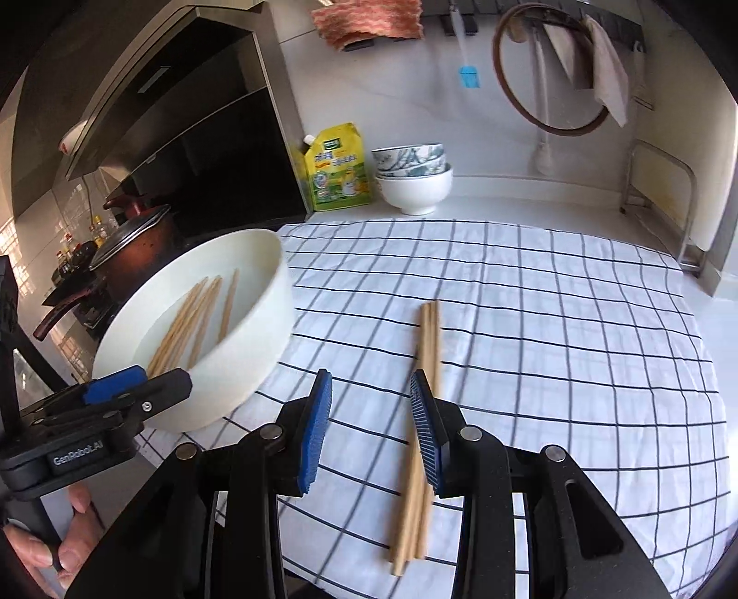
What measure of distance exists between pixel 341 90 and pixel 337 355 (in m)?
0.498

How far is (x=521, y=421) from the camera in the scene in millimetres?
181

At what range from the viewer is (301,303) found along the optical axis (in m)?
0.342

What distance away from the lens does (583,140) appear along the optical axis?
0.338m

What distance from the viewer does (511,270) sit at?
309 millimetres

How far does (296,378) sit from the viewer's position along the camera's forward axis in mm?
256

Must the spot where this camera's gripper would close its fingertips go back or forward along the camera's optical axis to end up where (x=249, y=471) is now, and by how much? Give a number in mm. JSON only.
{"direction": "back", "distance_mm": 72}

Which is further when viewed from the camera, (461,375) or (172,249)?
(172,249)

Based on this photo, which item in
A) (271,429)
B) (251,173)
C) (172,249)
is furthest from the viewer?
(251,173)

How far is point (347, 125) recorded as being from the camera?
0.469 meters

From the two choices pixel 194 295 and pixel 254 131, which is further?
pixel 254 131

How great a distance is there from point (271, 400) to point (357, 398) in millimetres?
82

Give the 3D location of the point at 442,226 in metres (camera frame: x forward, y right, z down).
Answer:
(0.385, 0.103, -0.126)

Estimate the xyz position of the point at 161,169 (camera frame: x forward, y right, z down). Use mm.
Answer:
(537, -569, -394)

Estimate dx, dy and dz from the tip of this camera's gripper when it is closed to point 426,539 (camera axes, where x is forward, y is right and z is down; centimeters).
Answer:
(0.4, 3.4, 10.4)

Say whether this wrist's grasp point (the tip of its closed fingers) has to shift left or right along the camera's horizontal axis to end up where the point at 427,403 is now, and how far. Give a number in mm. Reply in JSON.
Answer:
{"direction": "right", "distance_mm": 18}

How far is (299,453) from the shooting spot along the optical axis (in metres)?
0.068

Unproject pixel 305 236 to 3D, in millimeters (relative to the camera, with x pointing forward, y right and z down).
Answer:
(468, -112, -136)

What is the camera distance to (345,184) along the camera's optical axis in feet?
1.731

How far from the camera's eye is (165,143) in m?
0.479

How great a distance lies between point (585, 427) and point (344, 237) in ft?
1.320

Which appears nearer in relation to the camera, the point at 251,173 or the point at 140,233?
the point at 140,233

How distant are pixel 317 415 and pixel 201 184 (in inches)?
27.67

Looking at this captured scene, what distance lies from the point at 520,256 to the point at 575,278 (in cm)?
7.8

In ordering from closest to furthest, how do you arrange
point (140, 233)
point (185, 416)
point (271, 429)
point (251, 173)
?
point (271, 429) → point (185, 416) → point (140, 233) → point (251, 173)

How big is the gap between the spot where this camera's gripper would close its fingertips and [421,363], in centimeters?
11.2

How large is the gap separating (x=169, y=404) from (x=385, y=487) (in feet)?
0.484
